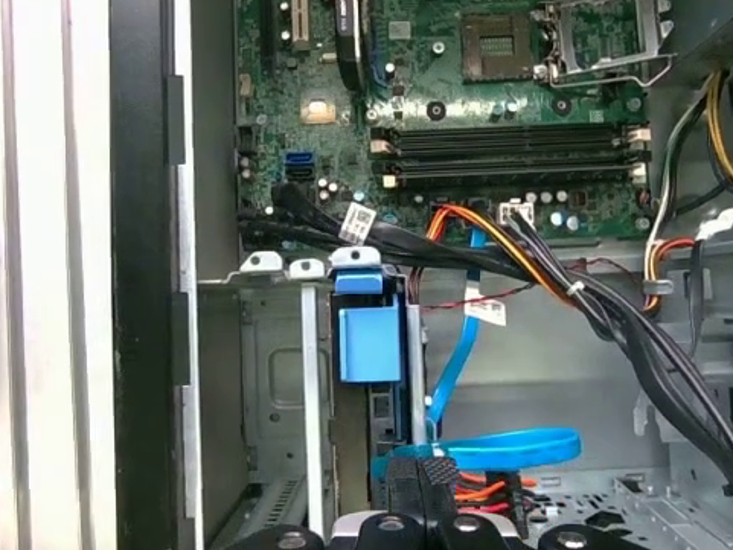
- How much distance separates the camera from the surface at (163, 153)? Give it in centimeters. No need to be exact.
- 21 centimeters
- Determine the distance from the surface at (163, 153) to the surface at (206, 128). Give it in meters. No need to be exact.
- 0.10 meters
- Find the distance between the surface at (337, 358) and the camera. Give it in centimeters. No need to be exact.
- 22 centimeters
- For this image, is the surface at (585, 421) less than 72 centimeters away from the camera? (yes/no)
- yes
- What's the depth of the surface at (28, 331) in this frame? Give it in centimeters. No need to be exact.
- 39 centimeters
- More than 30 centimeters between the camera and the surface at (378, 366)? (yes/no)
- no
